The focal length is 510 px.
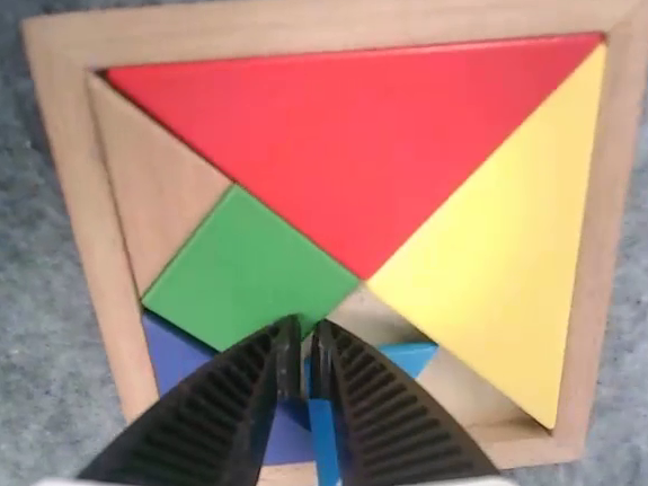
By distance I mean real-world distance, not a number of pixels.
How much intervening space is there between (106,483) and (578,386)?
12.3cm

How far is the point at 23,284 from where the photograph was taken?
0.405 feet

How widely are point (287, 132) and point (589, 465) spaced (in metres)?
0.131

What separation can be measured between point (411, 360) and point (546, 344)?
0.122 ft

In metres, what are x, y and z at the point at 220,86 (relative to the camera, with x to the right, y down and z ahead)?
(-0.022, -0.033, 0.109)

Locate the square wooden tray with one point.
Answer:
(64, 150)

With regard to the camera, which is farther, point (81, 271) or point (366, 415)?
point (81, 271)

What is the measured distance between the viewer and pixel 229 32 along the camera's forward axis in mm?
105

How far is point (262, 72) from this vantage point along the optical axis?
0.109m

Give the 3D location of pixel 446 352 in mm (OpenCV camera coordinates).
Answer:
(34, 30, 140)

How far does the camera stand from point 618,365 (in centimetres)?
13.9

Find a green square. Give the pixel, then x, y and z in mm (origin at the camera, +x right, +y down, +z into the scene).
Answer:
(245, 277), at (-19, 9, 125)

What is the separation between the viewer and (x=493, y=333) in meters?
0.135

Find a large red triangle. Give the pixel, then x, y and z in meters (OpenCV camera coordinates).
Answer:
(345,139), at (0.005, -0.023, 0.115)

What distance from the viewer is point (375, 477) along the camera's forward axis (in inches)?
3.20

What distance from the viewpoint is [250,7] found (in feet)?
0.340

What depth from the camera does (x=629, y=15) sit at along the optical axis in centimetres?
10.9

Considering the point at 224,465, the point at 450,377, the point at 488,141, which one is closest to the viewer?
the point at 224,465

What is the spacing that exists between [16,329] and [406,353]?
0.098m

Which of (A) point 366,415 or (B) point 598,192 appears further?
(B) point 598,192

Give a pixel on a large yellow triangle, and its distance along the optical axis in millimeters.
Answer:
(502,264), 129 millimeters
